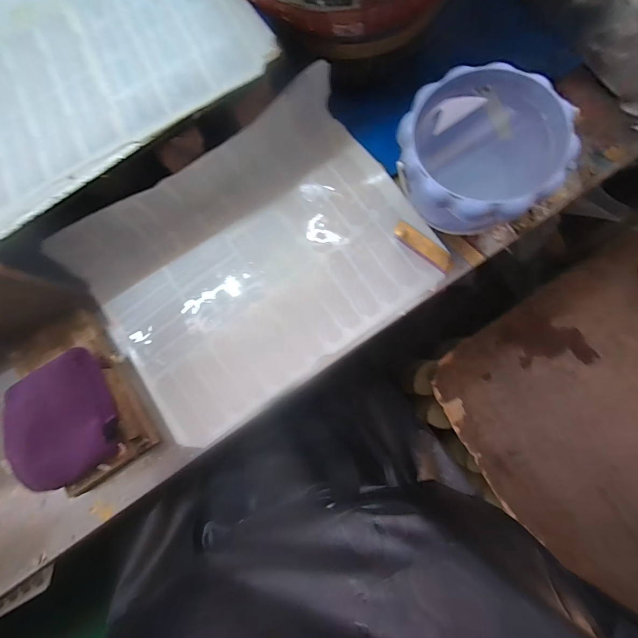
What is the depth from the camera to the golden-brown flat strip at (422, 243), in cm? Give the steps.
Edges: (395, 226), (450, 266)
Actual size across the line of sight ≈ 8.3 cm
Size in pixels = √((450 - 395)² + (266 - 226)²) = 68 px
Focal length ≈ 320 px
Depth = focal length · actual size / size in pixels = 320 · 8.3 / 68 = 39.1 cm
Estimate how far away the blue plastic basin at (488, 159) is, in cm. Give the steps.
Edges: (398, 145), (581, 145)
Actual size across the line of sight ≈ 19.9 cm
Size in pixels = 581 - 398 = 183 px
Depth = focal length · actual size / size in pixels = 320 · 19.9 / 183 = 34.8 cm
